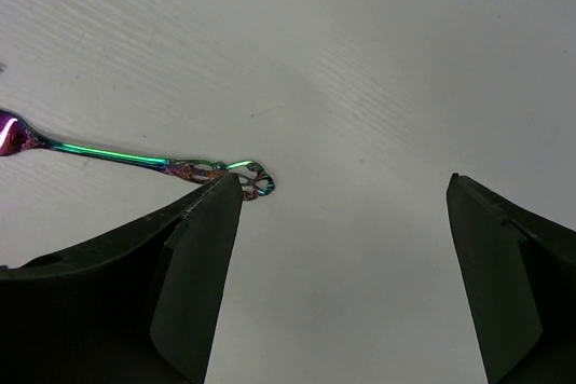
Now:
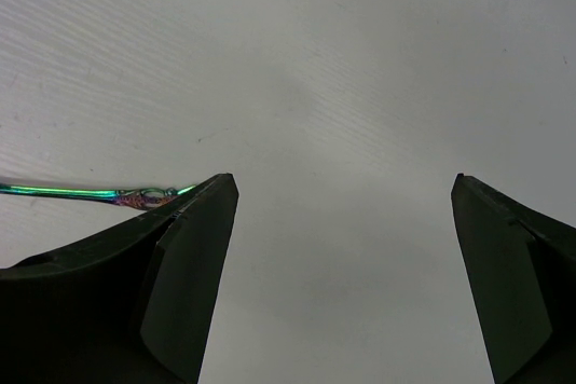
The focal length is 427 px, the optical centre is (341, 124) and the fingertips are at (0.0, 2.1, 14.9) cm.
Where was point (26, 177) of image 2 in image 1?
[80, 137]
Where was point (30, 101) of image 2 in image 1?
[93, 62]
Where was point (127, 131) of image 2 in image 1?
[183, 100]
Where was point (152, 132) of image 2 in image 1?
[207, 103]
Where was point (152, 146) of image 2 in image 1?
[205, 117]
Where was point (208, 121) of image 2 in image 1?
[262, 98]
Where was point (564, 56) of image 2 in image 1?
out of view
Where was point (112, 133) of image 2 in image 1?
[168, 101]
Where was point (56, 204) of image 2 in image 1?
[107, 167]
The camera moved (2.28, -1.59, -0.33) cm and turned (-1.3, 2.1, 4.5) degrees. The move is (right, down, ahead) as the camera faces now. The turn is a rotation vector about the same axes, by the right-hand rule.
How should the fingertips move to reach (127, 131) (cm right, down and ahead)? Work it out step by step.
Same point in image 1: (183, 100)
Lens distortion: small
With the camera's turn undone = (183, 100) rotated by (1.3, -2.1, -4.5) degrees = (163, 103)
Parallax in x = 163 − 127 = 36 px
Pixels from centre = 163 − 341 = -178 px
Depth = (focal length × move right − pixels from centre × move ahead) ÷ parallax = (427 × 2.28 − (-178) × (-0.33)) ÷ 36 = (973.56 − 58.74) ÷ 36 = 914.82 ÷ 36 = 25.4 cm
Right of the camera = (x − centre x) × depth ÷ focal length = (127 − 341) × 25.4 ÷ 427 = -12.7 cm
Down from the camera = (y − centre y) × depth ÷ focal length = (131 − 124) × 25.4 ÷ 427 = 0.4 cm
From the fingertips = (right, down, depth) − fingertips = (-12.7, 0.4, 25.4) − (0.0, 2.1, 14.9) = (-12.7, -1.7, 10.5) cm
If I closed now, would that point be between the fingertips? no
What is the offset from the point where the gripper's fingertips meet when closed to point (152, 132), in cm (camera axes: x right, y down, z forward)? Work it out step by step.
Same point in image 1: (207, 103)
Lens distortion: small
With the camera's turn undone = (207, 103) rotated by (1.3, -2.1, -4.5) degrees = (188, 104)
Parallax in x = 188 − 152 = 36 px
Pixels from centre = 188 − 341 = -153 px
Depth = (focal length × move right − pixels from centre × move ahead) ÷ parallax = (427 × 2.28 − (-153) × (-0.33)) ÷ 36 = (973.56 − 50.49) ÷ 36 = 923.07 ÷ 36 = 25.6 cm
Right of the camera = (x − centre x) × depth ÷ focal length = (152 − 341) × 25.6 ÷ 427 = -11.3 cm
Down from the camera = (y − centre y) × depth ÷ focal length = (132 − 124) × 25.6 ÷ 427 = 0.5 cm
From the fingertips = (right, down, depth) − fingertips = (-11.3, 0.5, 25.6) − (0.0, 2.1, 14.9) = (-11.3, -1.6, 10.7) cm
If I closed now, would that point be between the fingertips? no
